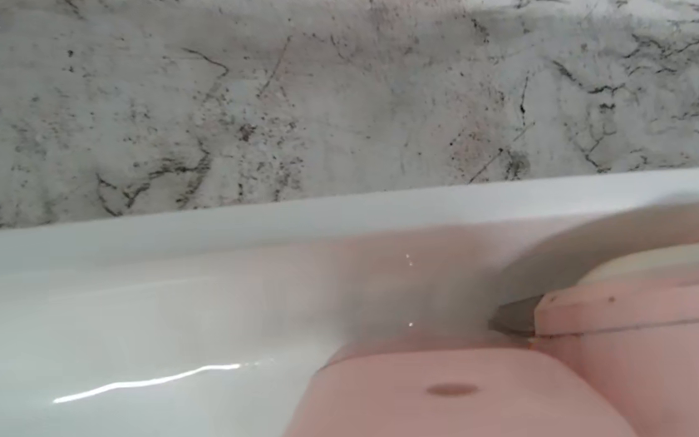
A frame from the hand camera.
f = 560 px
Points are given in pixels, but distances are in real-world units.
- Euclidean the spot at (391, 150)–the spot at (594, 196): 8.7 cm
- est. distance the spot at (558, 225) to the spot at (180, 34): 13.2 cm
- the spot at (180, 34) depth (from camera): 18.8 cm
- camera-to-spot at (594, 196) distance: 11.3 cm
